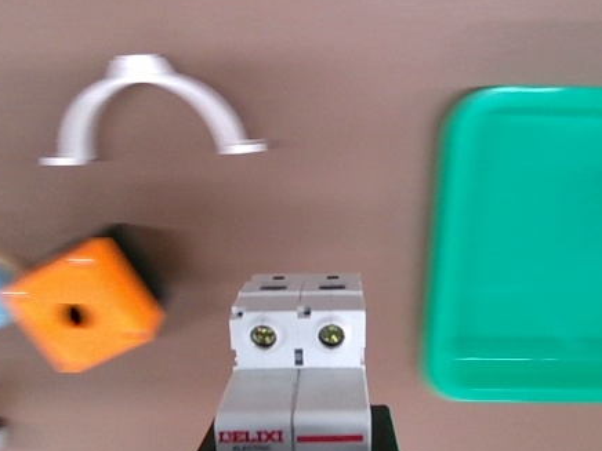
Q1. Measure the straight-line distance from the circuit breaker near (298,391) to the spot at pixel (211,250). Use centimeters. Digits only.
A1. 31.3

Q2. Is the spot at pixel (398,224) more in the foreground than the circuit breaker near (298,391)?
A2. no

Q3. Tell me how far into the scene the spot at pixel (211,250) sits, measured from the camera. Use centimeters. Digits only.
A3. 43.7

